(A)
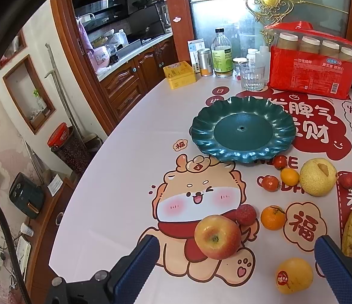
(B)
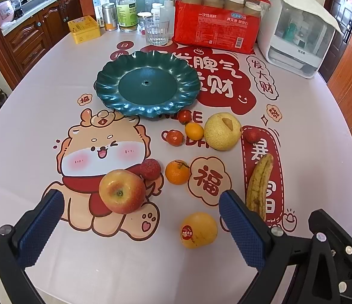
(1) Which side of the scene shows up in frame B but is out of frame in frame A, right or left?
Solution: Right
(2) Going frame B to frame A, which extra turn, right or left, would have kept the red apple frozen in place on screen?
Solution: Right
